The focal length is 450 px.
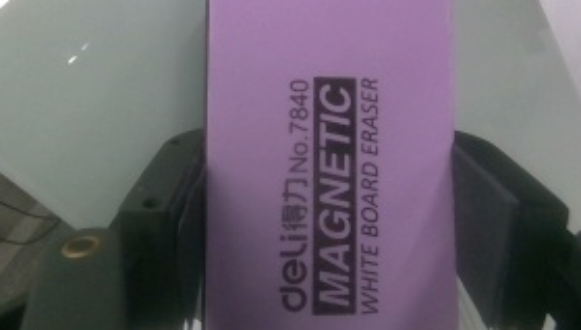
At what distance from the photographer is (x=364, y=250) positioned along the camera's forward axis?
87mm

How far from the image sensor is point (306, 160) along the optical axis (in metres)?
0.09

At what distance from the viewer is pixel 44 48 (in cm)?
9.4

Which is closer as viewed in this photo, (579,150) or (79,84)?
(79,84)

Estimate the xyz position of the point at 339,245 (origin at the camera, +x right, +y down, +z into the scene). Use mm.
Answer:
(9, 15, 87)

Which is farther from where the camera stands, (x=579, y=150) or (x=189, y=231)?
(x=579, y=150)

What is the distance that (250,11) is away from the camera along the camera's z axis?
0.09 metres

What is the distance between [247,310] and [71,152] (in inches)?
2.00

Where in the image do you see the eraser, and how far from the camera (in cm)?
[328, 156], 8.7 cm

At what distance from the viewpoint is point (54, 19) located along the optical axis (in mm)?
96

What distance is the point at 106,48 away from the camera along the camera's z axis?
10.3cm

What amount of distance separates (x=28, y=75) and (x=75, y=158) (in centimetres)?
2.0

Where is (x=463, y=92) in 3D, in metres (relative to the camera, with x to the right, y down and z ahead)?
(0.070, -0.030, 0.182)

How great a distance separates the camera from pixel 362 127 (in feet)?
0.29

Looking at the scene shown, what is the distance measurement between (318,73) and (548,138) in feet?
0.63

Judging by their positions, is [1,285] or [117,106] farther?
[1,285]

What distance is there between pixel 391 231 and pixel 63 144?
0.232ft

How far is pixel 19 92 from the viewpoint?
0.09 m
